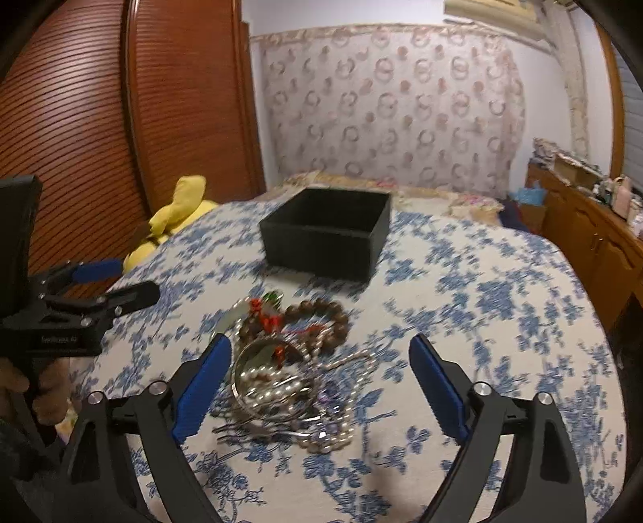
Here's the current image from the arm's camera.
what's the real distance the spot at pixel 379,413 to the spot at pixel 373,224
About 25.2 centimetres
distance from camera to the spot at pixel 222,163?
About 110.8 centimetres
Which of the spot at pixel 170,149 and the spot at pixel 379,413 is at the front, depth-wise?
The spot at pixel 379,413
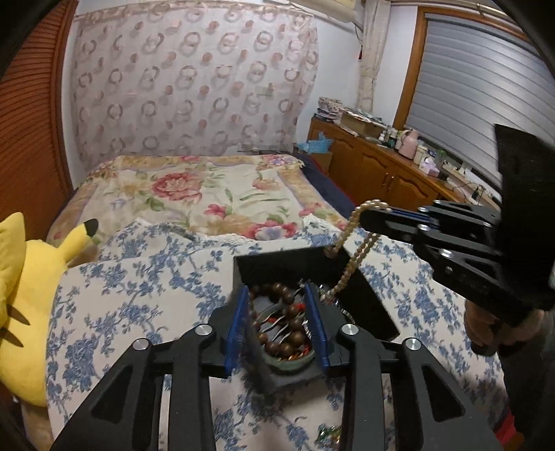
what's the real distance the spot at pixel 226,201 to the spot at pixel 115,164
About 71.9 centimetres
distance from camera to the spot at pixel 284,388?
About 12.7 centimetres
Which of the spot at pixel 156,162 and the spot at pixel 226,201 is at the front, depth-wise?
The spot at pixel 226,201
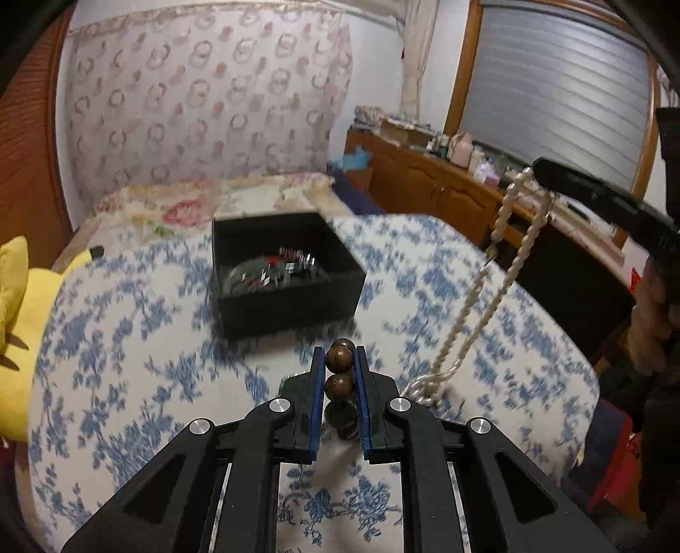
what's the real distance the spot at pixel 534,130 to the spot at pixel 285,420
About 193.3 centimetres
distance from camera to the spot at pixel 332,260?
About 28.4 centimetres
Which of the spot at pixel 362,73 and the spot at pixel 534,130 is at the front, depth-wise?
The spot at pixel 534,130
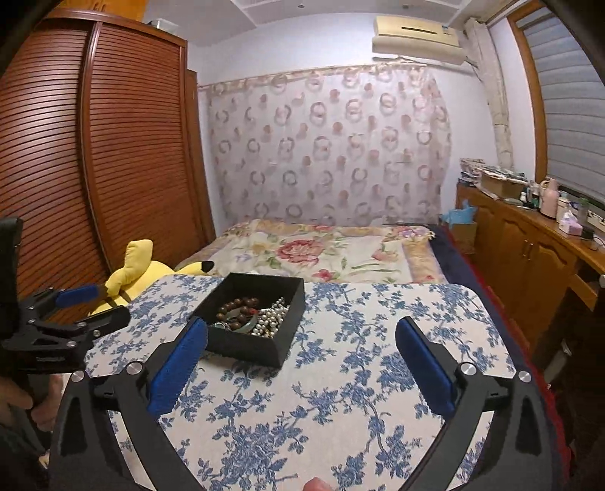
what's the real distance the spot at pixel 310,367 to the spot at pixel 429,267
About 90.5 centimetres
distance from camera to the spot at pixel 248,255?
About 120.3 centimetres
Which of the spot at pixel 310,367 and the spot at pixel 429,267 is at the front, depth-wise?
The spot at pixel 310,367
